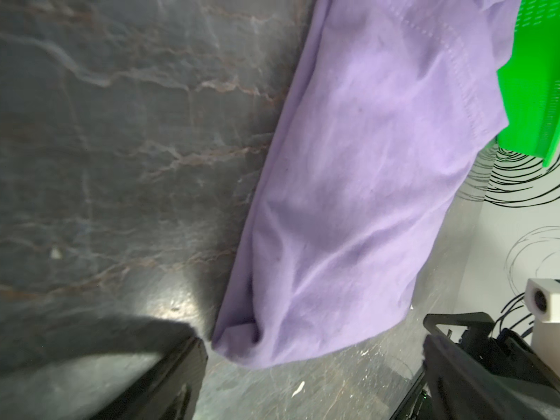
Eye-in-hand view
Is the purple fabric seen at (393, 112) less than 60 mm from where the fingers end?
No.

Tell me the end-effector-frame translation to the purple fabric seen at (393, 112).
Right 36 mm / up 78 mm / forward 51 mm.

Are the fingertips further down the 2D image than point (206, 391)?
No.

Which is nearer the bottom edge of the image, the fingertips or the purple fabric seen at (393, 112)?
The fingertips.

